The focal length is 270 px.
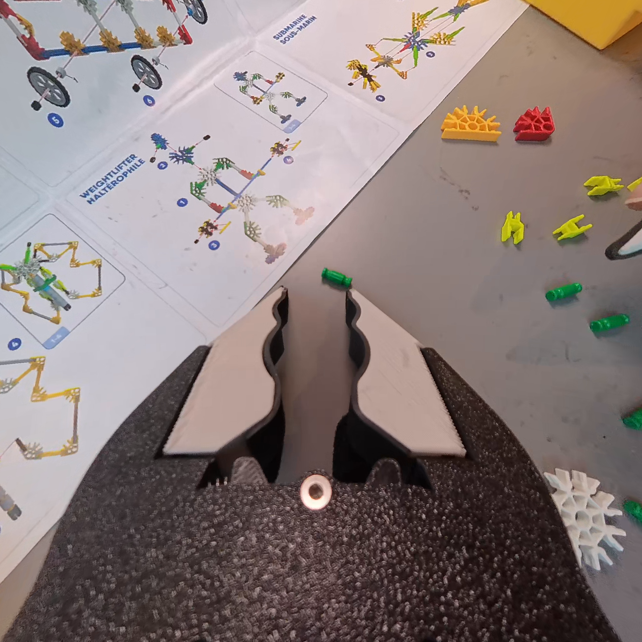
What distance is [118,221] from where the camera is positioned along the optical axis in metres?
0.167

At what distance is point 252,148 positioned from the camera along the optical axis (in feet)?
0.601

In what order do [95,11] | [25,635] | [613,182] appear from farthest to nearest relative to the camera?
[613,182], [95,11], [25,635]

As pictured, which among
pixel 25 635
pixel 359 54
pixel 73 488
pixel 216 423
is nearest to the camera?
pixel 25 635

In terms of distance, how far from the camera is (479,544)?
45mm

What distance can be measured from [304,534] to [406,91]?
0.263m

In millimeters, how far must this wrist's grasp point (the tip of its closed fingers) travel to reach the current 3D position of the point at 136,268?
110

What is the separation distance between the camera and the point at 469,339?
0.150m

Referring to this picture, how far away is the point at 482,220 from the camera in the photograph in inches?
6.69

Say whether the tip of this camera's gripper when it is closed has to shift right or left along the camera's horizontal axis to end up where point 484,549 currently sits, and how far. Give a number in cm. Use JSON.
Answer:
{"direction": "right", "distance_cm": 2.7}

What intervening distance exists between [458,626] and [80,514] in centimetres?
6.7

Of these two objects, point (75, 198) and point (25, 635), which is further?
point (75, 198)

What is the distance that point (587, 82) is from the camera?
0.200 meters

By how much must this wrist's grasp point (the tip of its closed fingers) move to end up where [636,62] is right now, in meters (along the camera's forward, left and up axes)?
(0.053, -0.242, 0.184)

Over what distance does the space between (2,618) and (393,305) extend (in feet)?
0.744

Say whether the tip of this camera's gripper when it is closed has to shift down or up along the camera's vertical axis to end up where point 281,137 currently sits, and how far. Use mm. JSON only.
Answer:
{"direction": "up", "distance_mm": 112}

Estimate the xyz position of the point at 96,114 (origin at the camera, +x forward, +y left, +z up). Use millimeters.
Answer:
(171, 143, 131)

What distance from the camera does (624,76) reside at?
0.202 metres

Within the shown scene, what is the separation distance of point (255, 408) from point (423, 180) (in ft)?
0.586

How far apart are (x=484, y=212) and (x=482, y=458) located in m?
0.163

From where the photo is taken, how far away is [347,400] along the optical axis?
0.462ft

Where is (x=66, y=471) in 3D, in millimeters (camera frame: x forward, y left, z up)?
(130, 123, -73)

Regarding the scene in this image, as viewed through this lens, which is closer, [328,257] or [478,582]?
[478,582]

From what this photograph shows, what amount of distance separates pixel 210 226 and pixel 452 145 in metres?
0.172

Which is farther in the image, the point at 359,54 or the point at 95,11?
the point at 359,54

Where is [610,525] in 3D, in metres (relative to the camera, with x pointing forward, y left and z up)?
(0.125, -0.134, -0.094)

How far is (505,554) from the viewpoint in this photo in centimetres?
4.4
